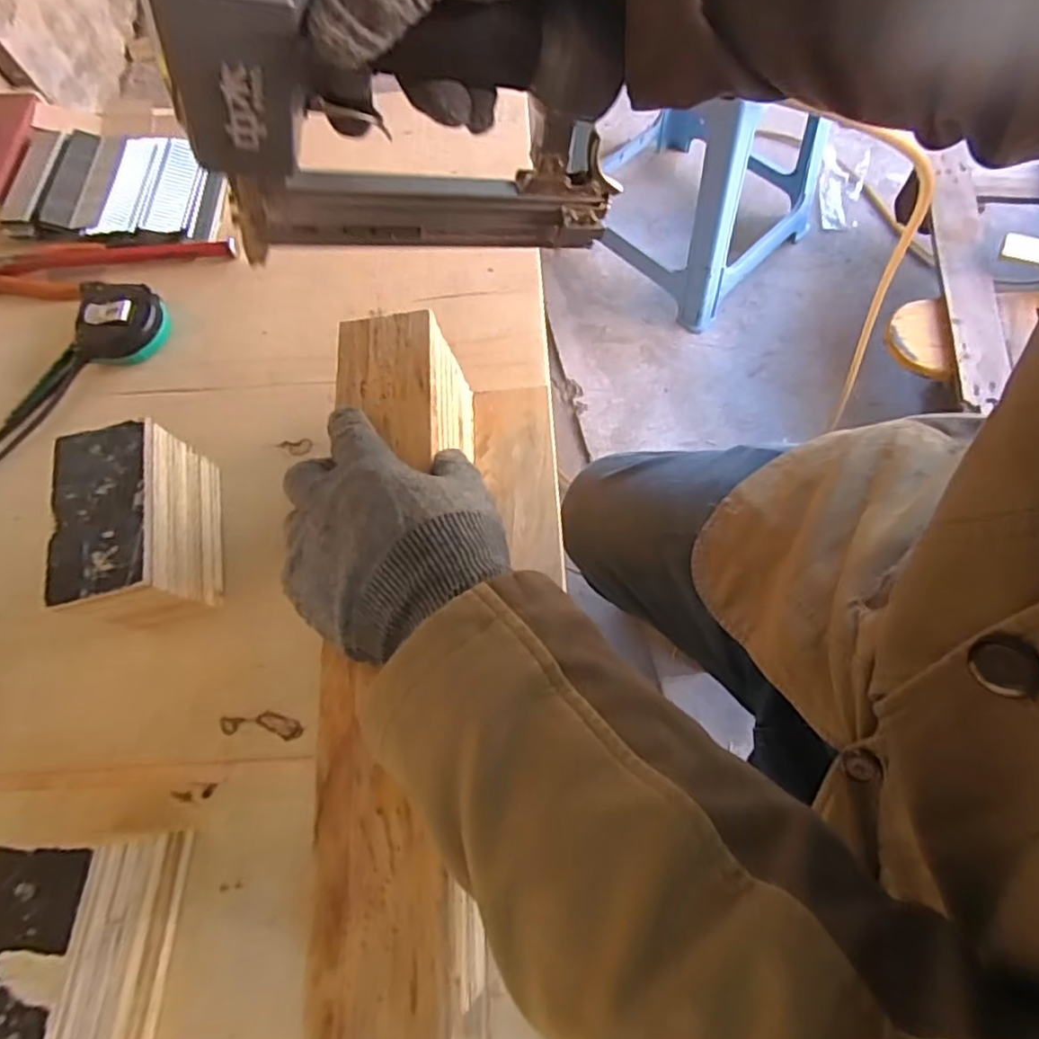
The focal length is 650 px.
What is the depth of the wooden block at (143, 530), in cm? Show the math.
Edges: (133, 420), (133, 617)
Real size ≈ 13.5 cm
Apparent size = 617 - 420 = 197 px
Distance = focal length × real size / apparent size = 650 × 13.5 / 197 = 44.5 cm
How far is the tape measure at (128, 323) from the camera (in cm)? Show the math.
Edges: (75, 323), (171, 323)
Real size ≈ 8.1 cm
Apparent size = 171 - 75 = 96 px
Distance = focal length × real size / apparent size = 650 × 8.1 / 96 = 54.8 cm
